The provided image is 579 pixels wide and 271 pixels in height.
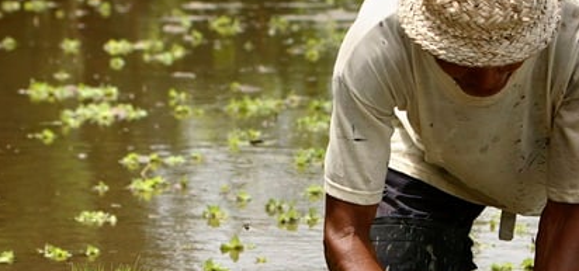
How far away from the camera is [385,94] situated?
13.8ft

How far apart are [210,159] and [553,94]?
472cm

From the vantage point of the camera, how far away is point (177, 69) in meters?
11.7

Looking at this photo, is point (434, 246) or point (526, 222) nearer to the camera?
point (434, 246)

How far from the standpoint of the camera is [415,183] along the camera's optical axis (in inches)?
185

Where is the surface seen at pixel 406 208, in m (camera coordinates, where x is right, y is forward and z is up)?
(0.29, 4.69, -0.18)

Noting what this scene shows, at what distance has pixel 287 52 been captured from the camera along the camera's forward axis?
40.8 ft

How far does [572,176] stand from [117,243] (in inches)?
125

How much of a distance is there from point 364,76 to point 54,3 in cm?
1137

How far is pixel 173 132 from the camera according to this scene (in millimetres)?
9526

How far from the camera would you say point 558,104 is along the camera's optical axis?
4252 mm

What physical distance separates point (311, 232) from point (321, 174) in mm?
1122

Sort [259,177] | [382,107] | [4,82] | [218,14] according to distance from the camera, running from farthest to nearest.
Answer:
1. [218,14]
2. [4,82]
3. [259,177]
4. [382,107]

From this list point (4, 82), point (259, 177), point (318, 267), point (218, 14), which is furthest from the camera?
point (218, 14)

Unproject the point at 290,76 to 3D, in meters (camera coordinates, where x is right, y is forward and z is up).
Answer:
(0.00, 11.42, 0.36)

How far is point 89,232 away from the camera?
289 inches

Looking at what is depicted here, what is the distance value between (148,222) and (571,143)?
351 cm

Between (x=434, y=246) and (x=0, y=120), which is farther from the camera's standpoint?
(x=0, y=120)

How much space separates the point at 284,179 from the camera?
27.5 ft

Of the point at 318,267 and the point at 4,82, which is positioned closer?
the point at 318,267

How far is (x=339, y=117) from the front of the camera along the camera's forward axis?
419cm

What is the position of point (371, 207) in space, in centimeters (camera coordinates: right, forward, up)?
(19, 425, -16)

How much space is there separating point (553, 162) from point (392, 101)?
0.40m
